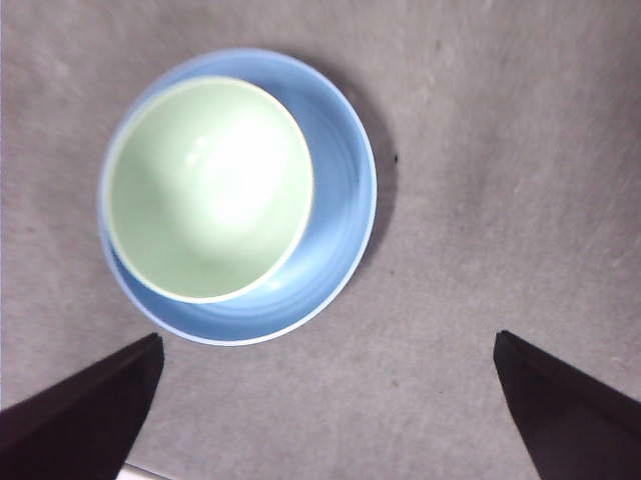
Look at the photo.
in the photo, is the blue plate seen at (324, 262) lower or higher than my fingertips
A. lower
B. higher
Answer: B
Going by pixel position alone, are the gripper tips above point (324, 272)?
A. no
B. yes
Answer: A
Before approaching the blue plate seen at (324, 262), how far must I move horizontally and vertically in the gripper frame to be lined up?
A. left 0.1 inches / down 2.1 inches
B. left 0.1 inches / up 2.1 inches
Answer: A
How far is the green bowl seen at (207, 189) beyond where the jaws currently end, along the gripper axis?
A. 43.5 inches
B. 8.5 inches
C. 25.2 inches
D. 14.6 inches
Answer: B
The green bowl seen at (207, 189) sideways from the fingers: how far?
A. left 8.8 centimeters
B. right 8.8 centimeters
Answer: A
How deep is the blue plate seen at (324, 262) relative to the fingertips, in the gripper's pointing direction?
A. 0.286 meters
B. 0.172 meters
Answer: B
